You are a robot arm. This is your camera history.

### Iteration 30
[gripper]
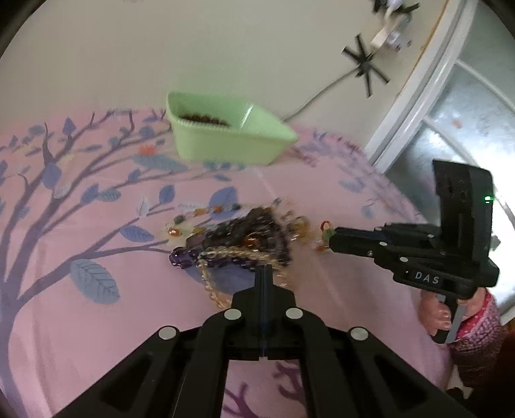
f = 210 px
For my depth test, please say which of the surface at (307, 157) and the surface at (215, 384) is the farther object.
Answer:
surface at (307, 157)
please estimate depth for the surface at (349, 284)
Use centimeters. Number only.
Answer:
18
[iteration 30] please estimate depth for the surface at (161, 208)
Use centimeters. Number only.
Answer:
17

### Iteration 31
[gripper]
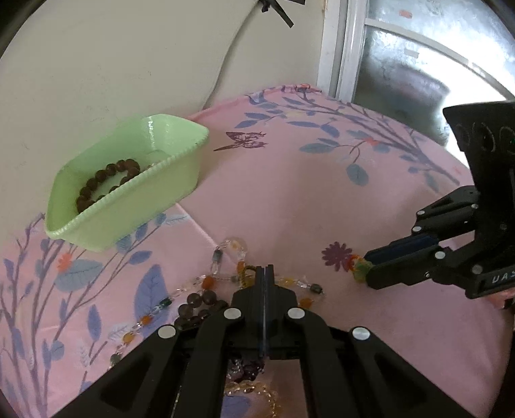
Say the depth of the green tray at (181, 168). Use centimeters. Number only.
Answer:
16

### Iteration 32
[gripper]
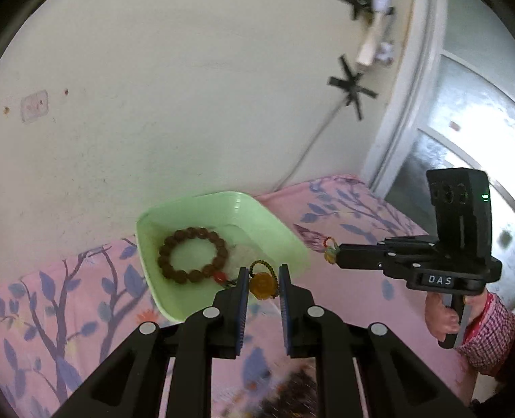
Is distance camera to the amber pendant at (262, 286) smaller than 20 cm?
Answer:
yep
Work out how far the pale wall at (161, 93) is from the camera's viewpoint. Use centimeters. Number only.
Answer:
18
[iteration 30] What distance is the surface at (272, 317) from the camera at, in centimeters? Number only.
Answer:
8
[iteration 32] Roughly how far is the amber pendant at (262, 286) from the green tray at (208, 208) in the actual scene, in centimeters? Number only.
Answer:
21

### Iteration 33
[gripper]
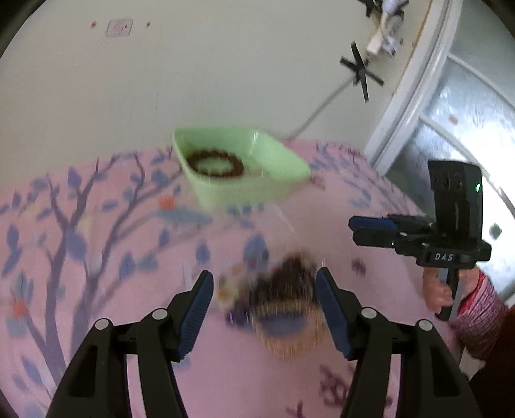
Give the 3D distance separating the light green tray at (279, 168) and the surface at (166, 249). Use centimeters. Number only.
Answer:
22
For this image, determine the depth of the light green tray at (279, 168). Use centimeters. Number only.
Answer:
34

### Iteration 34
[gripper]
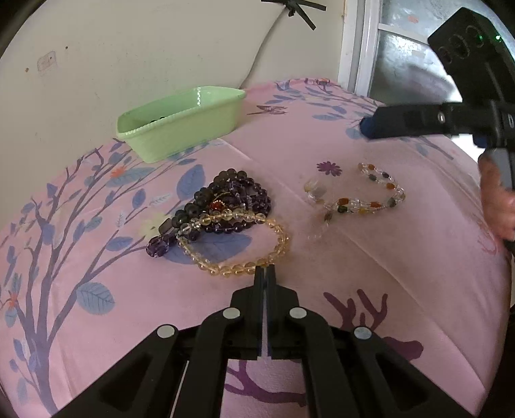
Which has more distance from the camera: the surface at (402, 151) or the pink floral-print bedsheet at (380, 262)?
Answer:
surface at (402, 151)
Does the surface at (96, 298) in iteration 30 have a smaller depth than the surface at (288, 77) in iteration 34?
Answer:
yep
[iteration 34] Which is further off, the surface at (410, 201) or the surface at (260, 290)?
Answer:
surface at (410, 201)

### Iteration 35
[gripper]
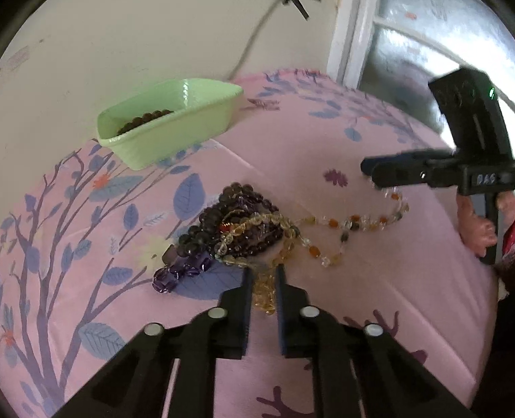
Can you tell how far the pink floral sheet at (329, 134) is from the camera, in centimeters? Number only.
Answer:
26
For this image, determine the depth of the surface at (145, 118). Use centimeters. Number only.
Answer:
27
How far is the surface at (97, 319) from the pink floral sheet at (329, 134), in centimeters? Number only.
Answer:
32
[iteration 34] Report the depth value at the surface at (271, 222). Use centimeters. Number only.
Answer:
16
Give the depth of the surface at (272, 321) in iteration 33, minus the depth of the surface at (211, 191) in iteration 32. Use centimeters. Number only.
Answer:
-14
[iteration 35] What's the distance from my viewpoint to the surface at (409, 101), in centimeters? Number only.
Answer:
44
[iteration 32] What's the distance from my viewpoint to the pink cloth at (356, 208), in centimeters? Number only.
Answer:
45
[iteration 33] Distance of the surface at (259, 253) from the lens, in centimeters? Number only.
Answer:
23
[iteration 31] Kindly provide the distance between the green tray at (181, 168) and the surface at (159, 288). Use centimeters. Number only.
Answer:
10
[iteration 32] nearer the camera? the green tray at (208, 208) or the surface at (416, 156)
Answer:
green tray at (208, 208)
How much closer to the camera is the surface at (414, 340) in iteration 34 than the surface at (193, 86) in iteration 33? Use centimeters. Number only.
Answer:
18
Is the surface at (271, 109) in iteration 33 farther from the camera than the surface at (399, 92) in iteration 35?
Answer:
nope
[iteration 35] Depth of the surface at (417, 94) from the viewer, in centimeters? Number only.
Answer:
41
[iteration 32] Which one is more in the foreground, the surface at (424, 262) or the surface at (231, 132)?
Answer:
surface at (424, 262)
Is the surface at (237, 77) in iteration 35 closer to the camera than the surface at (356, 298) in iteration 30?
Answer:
nope
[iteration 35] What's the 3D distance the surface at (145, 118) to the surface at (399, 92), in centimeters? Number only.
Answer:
67
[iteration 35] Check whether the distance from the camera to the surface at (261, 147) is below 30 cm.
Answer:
yep
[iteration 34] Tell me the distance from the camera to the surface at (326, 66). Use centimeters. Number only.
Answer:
51
